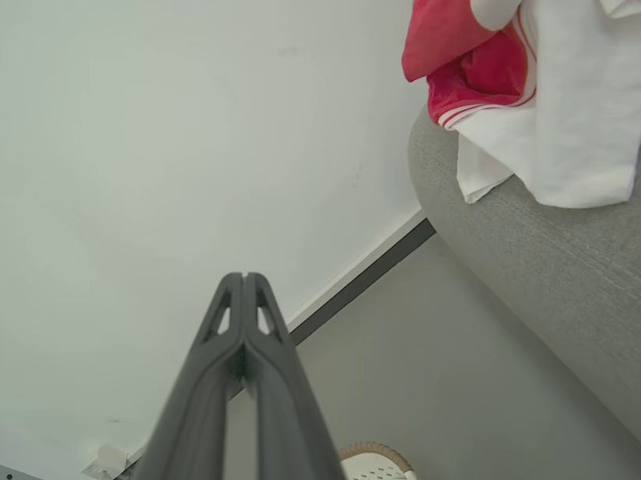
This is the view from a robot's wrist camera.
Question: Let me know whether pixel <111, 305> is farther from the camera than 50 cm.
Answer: Yes.

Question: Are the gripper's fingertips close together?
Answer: Yes, they are.

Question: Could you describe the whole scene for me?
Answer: The view is tilted, with a gray gripper reaching in from the bottom toward a plain pale wall and a gray floor. Red and white fabric is lying on a rounded gray upholstered surface at the upper right. Part of a white object with dark holes and a tan rim peeks in at the bottom.

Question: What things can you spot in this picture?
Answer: I can see a gray gripper, red and white fabric on a gray upholstered surface, a pale wall with a dark strip along its base, a gray floor, and part of a white object with a tan rim.

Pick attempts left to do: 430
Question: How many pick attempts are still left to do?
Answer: 430 pick attempts

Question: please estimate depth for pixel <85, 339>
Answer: Approximately 74.3 cm.

